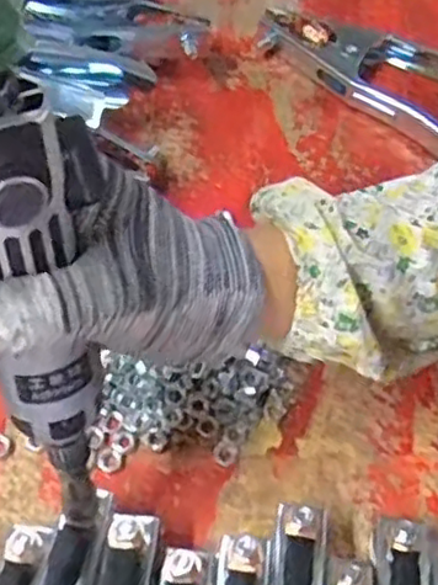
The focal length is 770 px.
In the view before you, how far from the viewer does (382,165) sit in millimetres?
508

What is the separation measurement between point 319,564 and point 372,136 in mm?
290

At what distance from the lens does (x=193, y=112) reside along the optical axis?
52.6 centimetres

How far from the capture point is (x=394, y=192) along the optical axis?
326mm

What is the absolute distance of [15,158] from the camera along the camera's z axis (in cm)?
21.6

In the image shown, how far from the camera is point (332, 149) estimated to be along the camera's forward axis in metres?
0.52

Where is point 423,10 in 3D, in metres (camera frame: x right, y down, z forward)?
(0.158, -0.216, 0.576)

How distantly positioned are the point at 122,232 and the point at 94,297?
0.03 m

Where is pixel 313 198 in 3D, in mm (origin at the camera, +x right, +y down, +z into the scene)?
(37, -37, 303)

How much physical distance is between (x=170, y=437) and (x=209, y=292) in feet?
0.56

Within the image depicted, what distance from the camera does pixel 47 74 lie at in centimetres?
46.2

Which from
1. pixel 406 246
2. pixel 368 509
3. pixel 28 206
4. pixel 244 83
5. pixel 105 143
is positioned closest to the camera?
pixel 28 206

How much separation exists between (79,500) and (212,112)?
0.28m

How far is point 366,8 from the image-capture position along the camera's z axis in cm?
57.2

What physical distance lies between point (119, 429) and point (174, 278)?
7.38 inches

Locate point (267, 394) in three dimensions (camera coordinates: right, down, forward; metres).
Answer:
(0.027, 0.056, 0.433)

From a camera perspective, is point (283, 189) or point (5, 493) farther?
point (5, 493)

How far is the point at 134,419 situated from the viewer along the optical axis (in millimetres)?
428

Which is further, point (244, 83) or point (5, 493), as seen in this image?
point (244, 83)

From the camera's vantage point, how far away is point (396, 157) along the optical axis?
51.5 centimetres

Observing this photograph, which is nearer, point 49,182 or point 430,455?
point 49,182

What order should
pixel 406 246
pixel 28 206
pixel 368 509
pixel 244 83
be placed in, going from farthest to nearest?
pixel 244 83, pixel 368 509, pixel 406 246, pixel 28 206

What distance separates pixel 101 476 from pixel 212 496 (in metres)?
0.06
